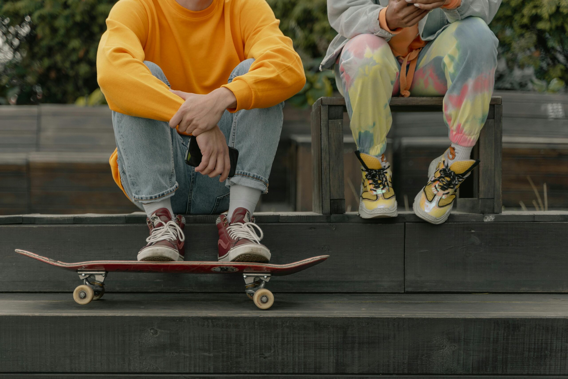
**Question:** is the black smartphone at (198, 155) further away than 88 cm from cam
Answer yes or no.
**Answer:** Yes

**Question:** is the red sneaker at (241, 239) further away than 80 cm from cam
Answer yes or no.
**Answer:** Yes

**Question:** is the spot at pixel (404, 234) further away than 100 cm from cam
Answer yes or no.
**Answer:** Yes

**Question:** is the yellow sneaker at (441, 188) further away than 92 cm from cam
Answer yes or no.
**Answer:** Yes

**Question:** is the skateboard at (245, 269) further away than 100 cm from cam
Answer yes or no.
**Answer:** Yes

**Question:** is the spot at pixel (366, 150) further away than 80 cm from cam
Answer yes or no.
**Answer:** Yes

